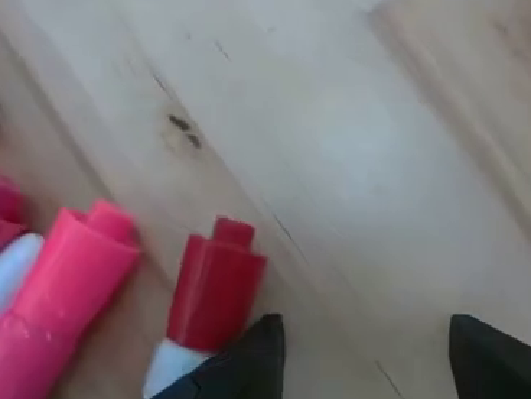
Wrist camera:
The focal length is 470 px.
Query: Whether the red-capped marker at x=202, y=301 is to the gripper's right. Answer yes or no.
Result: No.
